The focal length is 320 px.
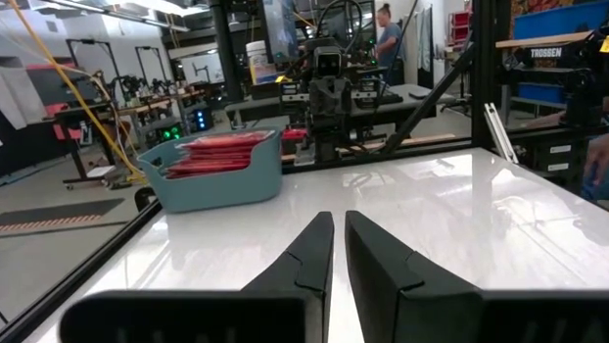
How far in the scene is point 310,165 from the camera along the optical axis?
2.461 ft

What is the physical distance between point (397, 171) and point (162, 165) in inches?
19.70

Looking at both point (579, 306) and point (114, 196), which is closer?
point (579, 306)

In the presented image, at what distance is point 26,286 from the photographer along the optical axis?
81.21 inches

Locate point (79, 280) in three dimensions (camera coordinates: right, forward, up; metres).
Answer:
(-0.309, 0.436, -0.151)

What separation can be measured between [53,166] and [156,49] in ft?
8.660

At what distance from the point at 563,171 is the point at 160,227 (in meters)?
0.875

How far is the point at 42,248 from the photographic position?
2590 mm

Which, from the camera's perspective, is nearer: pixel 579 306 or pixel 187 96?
pixel 579 306

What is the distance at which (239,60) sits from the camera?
118.8 centimetres

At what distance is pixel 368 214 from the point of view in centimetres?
50.8

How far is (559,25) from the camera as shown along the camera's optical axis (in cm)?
245.5

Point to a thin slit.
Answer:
(336, 223)

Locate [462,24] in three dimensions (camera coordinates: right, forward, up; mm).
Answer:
(2252, 4471, 2085)

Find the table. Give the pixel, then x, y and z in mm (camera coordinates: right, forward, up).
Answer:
(327,197), at (43, 593, -49)

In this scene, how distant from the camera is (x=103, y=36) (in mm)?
5019

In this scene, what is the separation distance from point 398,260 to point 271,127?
670 millimetres

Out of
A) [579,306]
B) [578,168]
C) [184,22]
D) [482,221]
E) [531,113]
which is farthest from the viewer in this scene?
[184,22]

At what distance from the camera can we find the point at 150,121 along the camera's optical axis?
16.401ft
